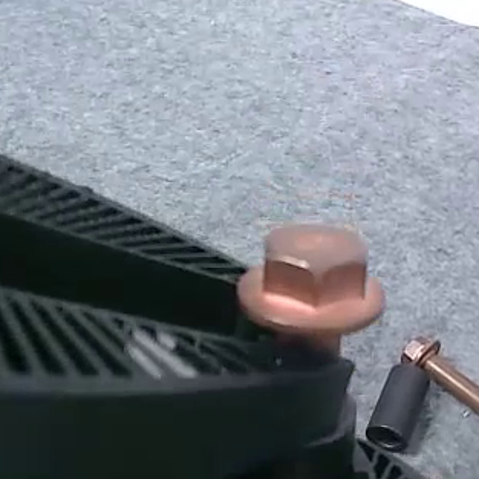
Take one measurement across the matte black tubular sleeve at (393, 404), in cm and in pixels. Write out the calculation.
True span ≈ 1.8 cm
Edge pixels: (378, 398), (419, 415)
Apparent span = √((419 − 378)² + (415 − 398)²) = 44 px
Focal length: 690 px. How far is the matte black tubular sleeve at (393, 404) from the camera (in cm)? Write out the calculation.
Depth = focal length × true span ÷ apparent span = 690 × 1.8 ÷ 44 = 28.2 cm
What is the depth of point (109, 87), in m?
0.477
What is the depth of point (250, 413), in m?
0.091
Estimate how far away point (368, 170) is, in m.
0.413
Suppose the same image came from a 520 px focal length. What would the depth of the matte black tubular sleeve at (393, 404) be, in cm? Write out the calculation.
Depth = focal length × true span ÷ apparent span = 520 × 1.8 ÷ 44 = 21.3 cm
